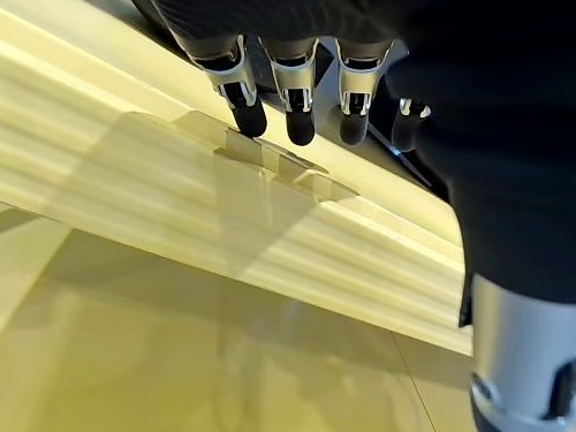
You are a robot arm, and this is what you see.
[request] What's the camera's distance to point (374, 16) in millimeters? Answer in JSON.
[reply] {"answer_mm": 62}
[request] What's the camera's distance to point (391, 216) in millimeters? Answer in JSON.
[reply] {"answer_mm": 151}
[request] What's the camera's distance to point (437, 116) in millimeters? Answer in JSON.
[reply] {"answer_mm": 59}
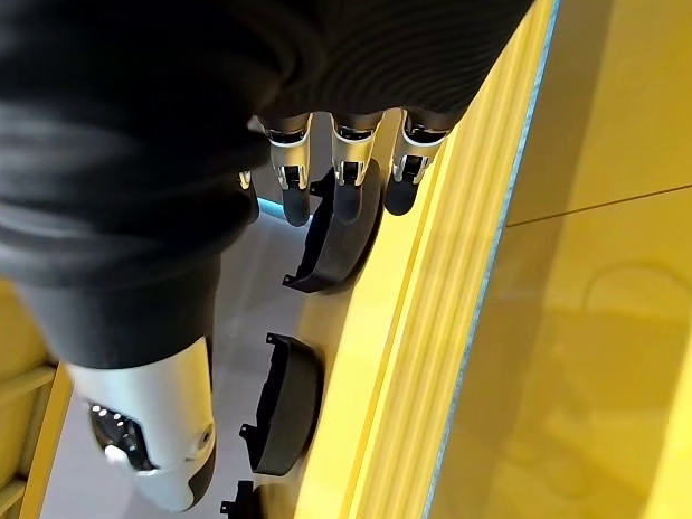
[request] What's the camera's distance to point (628, 123) in millimeters? Answer in JSON.
[reply] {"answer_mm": 354}
[request] What's the camera's distance to point (401, 510) in millimeters? Answer in JSON.
[reply] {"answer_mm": 149}
[request] What's the camera's distance to point (64, 191) in millimeters? Answer in JSON.
[reply] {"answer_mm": 44}
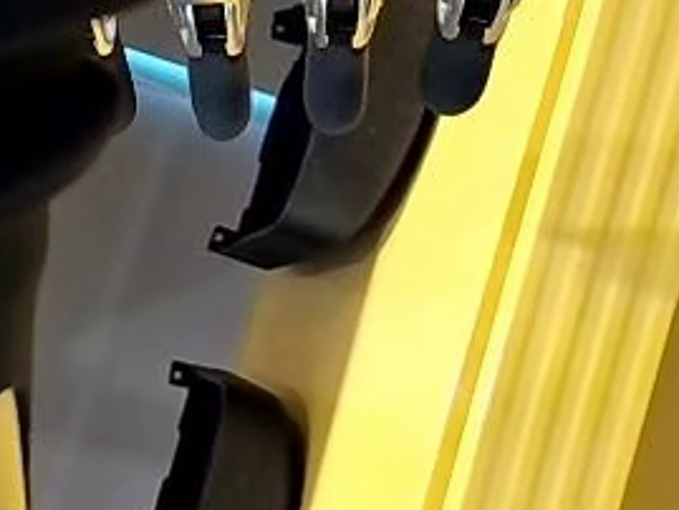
[request] What's the camera's distance to point (6, 379) in millimeters? Answer in JSON.
[reply] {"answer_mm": 66}
[request] What's the camera's distance to point (382, 480) in millimeters? Answer in JSON.
[reply] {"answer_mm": 185}
[request] What's the camera's distance to point (521, 480) in millimeters? Answer in JSON.
[reply] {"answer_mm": 150}
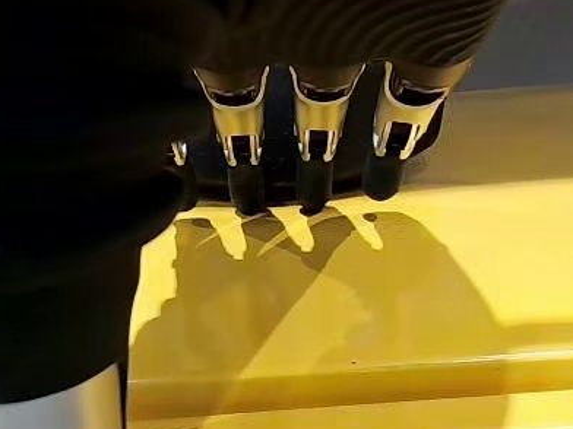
[request] What's the camera's distance to point (382, 25) in millimeters? Answer in JSON.
[reply] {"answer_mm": 76}
[request] What's the camera's distance to point (69, 384) in millimeters? Answer in JSON.
[reply] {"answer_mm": 59}
[request] What's the camera's distance to point (563, 317) in millimeters? Answer in JSON.
[reply] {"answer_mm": 105}
